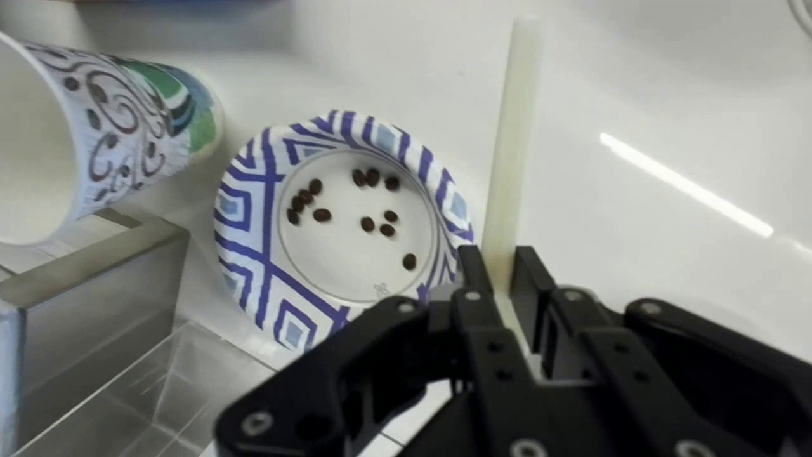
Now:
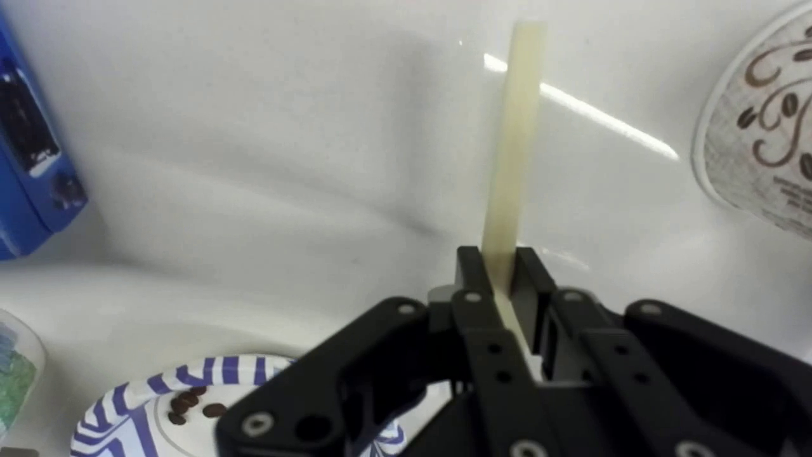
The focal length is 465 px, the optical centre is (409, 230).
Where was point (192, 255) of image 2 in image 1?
[339, 50]
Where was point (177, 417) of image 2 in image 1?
[294, 216]
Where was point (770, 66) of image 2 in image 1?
out of view
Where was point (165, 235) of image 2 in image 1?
[325, 29]
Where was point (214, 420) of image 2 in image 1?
[320, 229]
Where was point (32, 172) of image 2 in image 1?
out of view
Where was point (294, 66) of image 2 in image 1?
out of view
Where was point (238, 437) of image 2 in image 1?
on the gripper
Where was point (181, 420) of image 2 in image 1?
[296, 220]
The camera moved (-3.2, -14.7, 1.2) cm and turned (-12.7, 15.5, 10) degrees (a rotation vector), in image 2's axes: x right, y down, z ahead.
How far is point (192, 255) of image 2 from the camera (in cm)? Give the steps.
Same point in image 1: (339, 50)
Lens distortion: small
Without the rotation = (339, 50) rotated by (12.7, -15.5, -10) degrees = (133, -77)
Parallax in y = -77 - 255 = -332 px
Pixels from centre = -77 - 230 = -307 px
Depth = (focal length · move down - pixels from centre · move ahead) / parallax = (465 · (-14.7) - (-307) · 1.2) / (-332) = (-6835.5 - (-368.4)) / (-332) = -6467.1 / (-332) = 19.5 cm
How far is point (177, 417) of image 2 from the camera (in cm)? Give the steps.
Same point in image 1: (294, 216)
Lens distortion: small
Without the rotation = (294, 216) rotated by (12.7, -15.5, -10) degrees = (131, 138)
Parallax in y = 138 - 417 = -279 px
Pixels from centre = 138 - 230 = -92 px
Depth = (focal length · move down - pixels from centre · move ahead) / parallax = (465 · (-14.7) - (-92) · 1.2) / (-279) = (-6835.5 - (-110.4)) / (-279) = -6725.1 / (-279) = 24.1 cm
